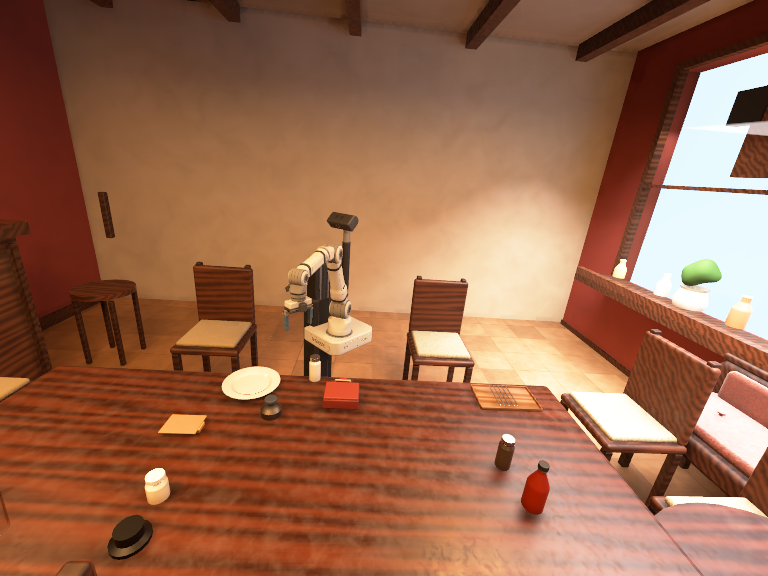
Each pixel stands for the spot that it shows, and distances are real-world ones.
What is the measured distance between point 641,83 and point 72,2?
5.76 m

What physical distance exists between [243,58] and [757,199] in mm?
4707

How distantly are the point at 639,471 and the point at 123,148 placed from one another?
18.265ft

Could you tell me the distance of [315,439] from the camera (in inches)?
51.64

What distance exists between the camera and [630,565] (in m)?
0.96

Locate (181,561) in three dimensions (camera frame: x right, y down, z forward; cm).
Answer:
(-53.4, 72.2, 88.2)

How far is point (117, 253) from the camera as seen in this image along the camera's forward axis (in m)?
4.06

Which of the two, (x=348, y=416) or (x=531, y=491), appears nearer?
(x=531, y=491)

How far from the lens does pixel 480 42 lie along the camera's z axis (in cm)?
329.8

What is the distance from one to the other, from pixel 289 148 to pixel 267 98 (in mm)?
531

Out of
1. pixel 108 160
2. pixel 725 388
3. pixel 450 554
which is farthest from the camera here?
pixel 108 160

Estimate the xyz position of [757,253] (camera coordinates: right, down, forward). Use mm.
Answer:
(2806, -259, 2509)

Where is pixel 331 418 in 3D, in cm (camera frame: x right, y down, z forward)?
(-22.5, 55.8, 142.9)

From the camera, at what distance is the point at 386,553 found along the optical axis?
3.086 feet

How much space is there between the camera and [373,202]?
13.137ft

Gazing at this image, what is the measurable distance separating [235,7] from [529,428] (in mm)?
4235

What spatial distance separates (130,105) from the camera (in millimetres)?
3555

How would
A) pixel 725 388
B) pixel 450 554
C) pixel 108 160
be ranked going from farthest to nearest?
pixel 108 160, pixel 725 388, pixel 450 554

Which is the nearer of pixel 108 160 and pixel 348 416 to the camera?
pixel 348 416

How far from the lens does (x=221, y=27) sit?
11.045 feet

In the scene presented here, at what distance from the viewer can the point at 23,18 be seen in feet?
9.92

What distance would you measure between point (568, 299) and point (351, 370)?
3.16 meters

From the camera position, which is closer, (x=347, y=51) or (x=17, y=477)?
(x=17, y=477)
